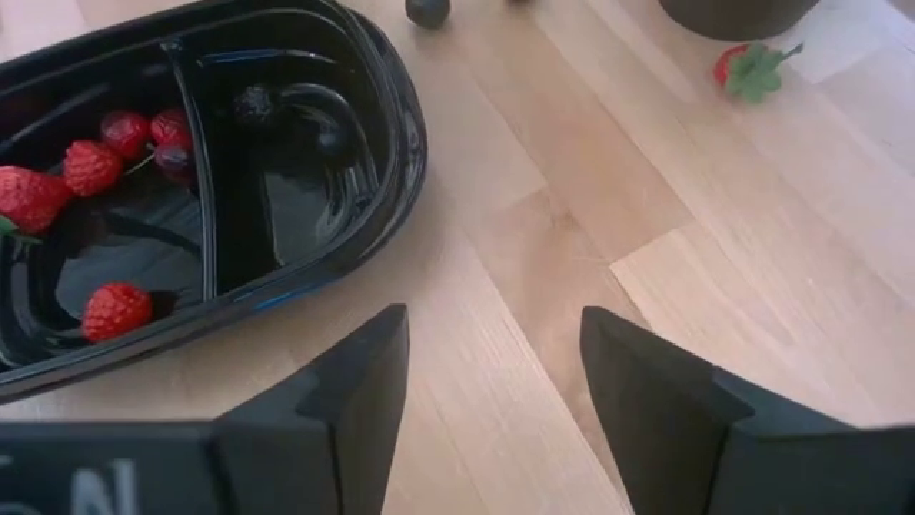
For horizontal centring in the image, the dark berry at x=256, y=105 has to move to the right.
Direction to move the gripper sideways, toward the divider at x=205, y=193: left.
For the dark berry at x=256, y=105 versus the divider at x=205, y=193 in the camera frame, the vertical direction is up.
